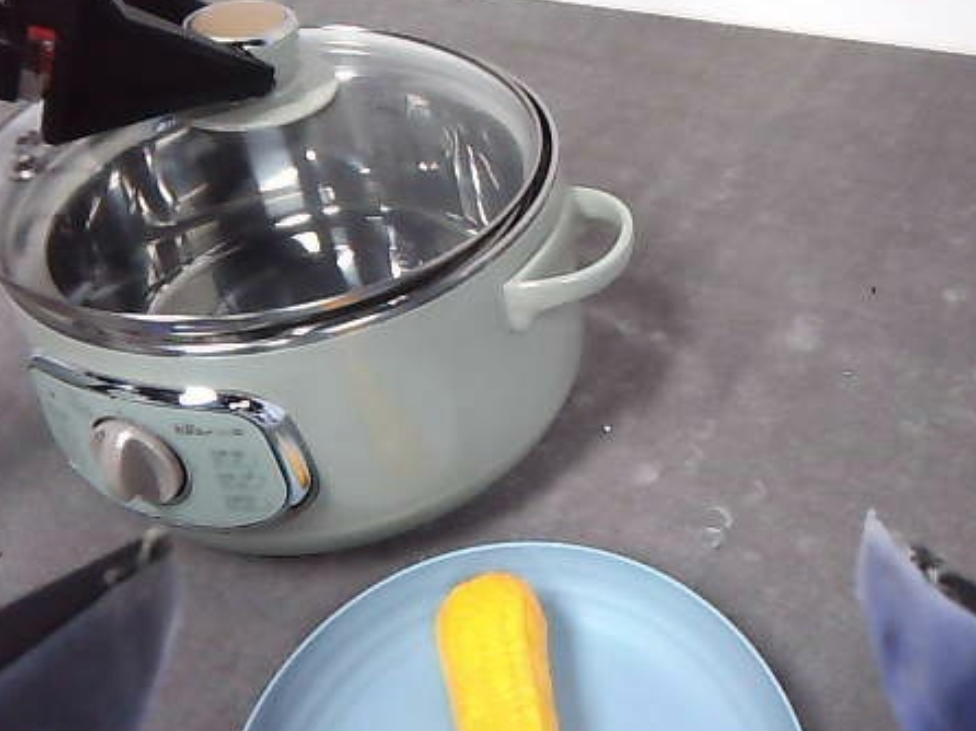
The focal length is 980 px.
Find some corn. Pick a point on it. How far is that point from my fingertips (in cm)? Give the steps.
Where the fingertips would meet: at (526, 559), depth ≈ 13.4 cm
Corn: at (493, 629), depth ≈ 35.9 cm
Forward = object depth − fingertip depth = 35.9 − 13.4 = 22.5 cm
Right of the fingertips ≈ -1.2 cm
Down from the fingertips ≈ 6.9 cm
Total distance = √(forward² + right² + down²) = √(22.5² + (-1.2)² + 6.9²) = 23.6 cm
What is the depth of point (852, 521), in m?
0.428
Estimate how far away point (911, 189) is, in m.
0.598
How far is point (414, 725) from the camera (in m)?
0.372
